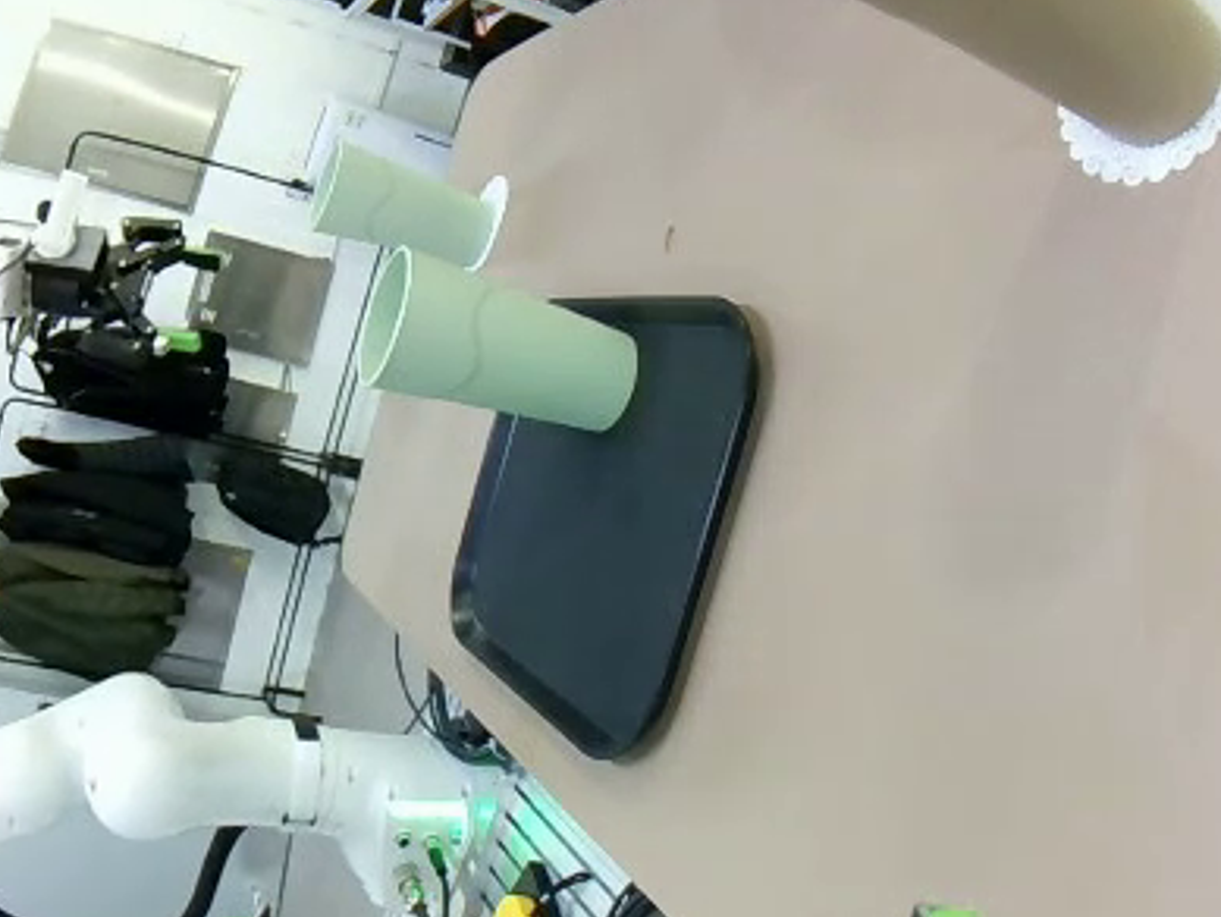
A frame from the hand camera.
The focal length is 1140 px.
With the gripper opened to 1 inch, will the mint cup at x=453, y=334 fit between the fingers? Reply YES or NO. NO
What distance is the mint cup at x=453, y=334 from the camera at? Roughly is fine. about 0.63 metres
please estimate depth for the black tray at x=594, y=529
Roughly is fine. about 0.71 metres
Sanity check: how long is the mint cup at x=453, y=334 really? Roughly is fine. about 0.17 metres
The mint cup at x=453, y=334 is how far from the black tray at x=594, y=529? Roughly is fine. about 0.16 metres
